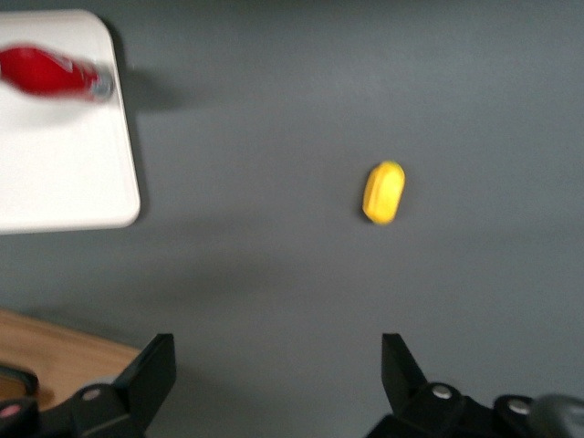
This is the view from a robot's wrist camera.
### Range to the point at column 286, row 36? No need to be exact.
43 cm

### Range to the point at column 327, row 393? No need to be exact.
58 cm

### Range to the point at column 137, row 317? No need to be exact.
53 cm

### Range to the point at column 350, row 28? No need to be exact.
43 cm

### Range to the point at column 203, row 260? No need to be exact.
51 cm

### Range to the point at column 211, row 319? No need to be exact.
54 cm

